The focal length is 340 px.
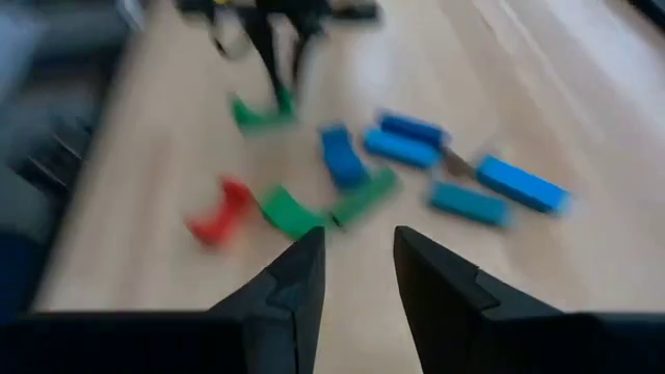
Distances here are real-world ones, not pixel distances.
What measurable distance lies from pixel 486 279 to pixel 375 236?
244 mm

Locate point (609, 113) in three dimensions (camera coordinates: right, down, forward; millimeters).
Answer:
(297, -79, 356)

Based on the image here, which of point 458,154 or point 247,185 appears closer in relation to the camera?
point 458,154

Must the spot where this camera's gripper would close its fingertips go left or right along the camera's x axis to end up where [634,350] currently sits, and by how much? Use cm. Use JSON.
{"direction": "right", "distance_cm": 2.1}

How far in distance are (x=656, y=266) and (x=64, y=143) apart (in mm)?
608

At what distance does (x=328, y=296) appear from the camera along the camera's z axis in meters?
0.286

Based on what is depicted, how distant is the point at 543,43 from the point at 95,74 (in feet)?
2.008

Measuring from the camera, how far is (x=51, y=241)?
340mm

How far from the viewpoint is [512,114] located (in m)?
0.370

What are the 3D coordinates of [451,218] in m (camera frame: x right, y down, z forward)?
(0.112, 0.029, 0.311)

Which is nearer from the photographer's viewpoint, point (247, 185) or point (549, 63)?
point (247, 185)

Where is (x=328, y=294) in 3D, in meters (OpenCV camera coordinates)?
(-0.002, 0.091, 0.287)

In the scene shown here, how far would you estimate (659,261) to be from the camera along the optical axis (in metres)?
0.272

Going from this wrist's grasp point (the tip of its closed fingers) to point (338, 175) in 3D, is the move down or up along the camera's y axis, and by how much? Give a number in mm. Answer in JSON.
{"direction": "up", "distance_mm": 30}

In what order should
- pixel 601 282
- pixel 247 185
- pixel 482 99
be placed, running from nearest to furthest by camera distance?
pixel 601 282, pixel 247 185, pixel 482 99

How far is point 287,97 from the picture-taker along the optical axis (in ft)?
1.122

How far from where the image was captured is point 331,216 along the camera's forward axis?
325mm

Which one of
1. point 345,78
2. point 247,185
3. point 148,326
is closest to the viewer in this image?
point 148,326

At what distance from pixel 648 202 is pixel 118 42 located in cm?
69.2

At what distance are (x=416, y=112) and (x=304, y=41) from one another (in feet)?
0.495

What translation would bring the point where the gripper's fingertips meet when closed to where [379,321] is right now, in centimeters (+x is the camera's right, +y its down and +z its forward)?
(2.9, 9.0, 16.2)

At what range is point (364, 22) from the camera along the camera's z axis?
0.322m

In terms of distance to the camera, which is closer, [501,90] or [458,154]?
[458,154]

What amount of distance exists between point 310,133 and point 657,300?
0.337 meters

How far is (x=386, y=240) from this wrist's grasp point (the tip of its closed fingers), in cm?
20.4

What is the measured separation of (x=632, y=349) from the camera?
0.115 ft

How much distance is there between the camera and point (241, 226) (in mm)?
330
